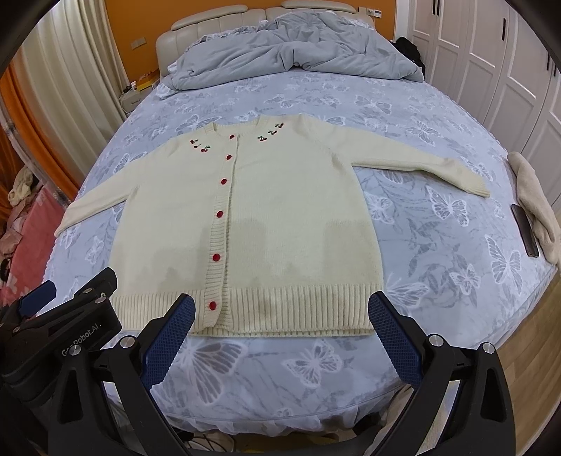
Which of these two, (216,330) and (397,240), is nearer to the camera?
(216,330)

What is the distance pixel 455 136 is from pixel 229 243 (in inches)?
30.80

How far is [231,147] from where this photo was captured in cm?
48.1

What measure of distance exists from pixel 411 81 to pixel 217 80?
3.363 feet

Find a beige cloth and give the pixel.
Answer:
(536, 207)

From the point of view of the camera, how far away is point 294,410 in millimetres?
215

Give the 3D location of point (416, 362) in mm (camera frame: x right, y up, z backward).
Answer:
(51, -48, -60)

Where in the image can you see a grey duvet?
[298,48]

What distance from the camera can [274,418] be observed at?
21.3 cm

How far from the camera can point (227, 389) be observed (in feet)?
0.75

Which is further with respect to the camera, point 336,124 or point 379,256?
point 336,124

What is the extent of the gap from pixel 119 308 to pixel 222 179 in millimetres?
321

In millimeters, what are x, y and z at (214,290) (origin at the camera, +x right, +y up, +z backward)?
(-94, -75, -288)

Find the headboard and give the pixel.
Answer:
(217, 21)

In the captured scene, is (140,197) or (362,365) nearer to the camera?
(362,365)

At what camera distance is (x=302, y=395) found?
0.731 ft

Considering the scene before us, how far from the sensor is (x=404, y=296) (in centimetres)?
27.3

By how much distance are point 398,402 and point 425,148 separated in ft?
1.90

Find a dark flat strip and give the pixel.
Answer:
(524,230)

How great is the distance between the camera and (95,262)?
1.116ft

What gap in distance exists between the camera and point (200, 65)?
31.38 inches
